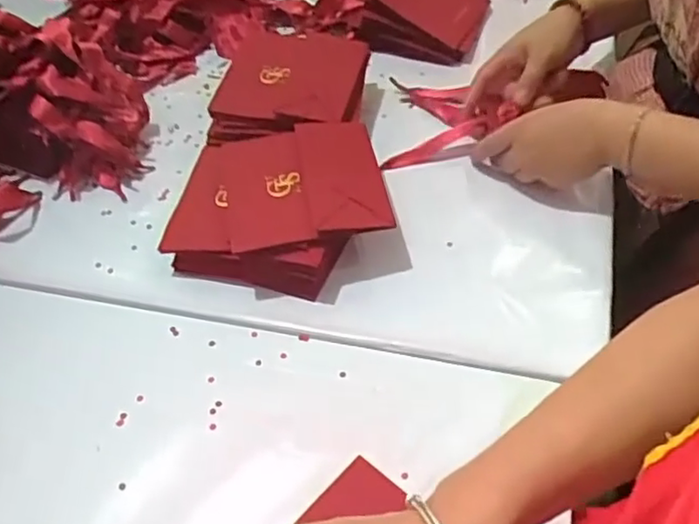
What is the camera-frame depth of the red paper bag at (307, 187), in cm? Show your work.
Opposite edges: (225, 197), (381, 171)
Actual span across the view ≈ 14.1 cm
Apparent span = √((381 - 225)² + (197 - 171)²) = 158 px
Focal length ≈ 650 px
Distance = focal length · actual span / apparent span = 650 · 14.1 / 158 = 58.0 cm
